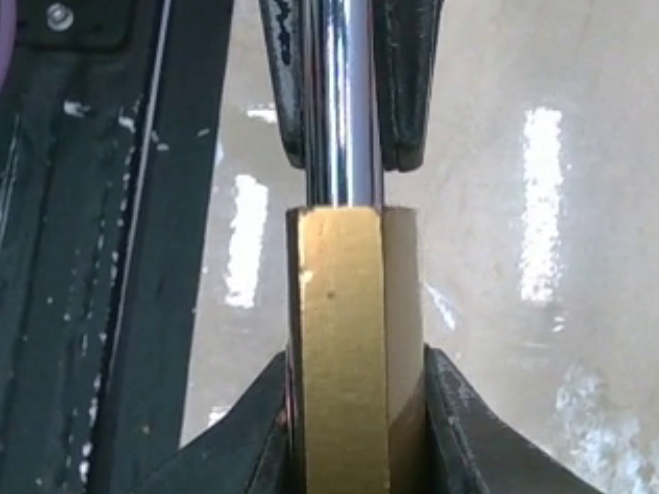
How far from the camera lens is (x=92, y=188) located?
416 mm

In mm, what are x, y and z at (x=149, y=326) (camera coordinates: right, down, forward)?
(-86, 38, 400)

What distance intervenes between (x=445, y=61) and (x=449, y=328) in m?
0.139

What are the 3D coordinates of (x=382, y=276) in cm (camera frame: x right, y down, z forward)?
(0.6, 0.3, 8.6)

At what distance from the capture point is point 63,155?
421 millimetres

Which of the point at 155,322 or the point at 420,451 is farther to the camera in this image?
the point at 155,322

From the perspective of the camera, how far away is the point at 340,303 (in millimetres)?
87

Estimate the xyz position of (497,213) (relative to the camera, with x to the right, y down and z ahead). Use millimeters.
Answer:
(82, -16, 397)

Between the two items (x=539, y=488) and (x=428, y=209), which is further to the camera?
(x=428, y=209)

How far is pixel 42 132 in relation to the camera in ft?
1.392

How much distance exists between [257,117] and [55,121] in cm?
10.3

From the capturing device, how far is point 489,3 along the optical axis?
16.87 inches

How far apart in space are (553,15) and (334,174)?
36.9 cm

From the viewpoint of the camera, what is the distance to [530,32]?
422 mm

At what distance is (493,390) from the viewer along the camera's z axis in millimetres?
375

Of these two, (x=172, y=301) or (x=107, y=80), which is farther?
(x=107, y=80)

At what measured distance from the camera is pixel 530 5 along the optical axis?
42.6 cm

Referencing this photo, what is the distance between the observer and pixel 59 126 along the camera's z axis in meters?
0.425

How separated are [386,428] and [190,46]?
38.1 cm

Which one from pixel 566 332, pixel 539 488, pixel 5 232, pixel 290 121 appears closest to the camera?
pixel 539 488

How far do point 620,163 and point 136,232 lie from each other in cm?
24.2

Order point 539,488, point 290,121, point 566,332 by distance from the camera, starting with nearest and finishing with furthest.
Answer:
1. point 539,488
2. point 290,121
3. point 566,332

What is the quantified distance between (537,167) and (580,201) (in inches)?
1.06
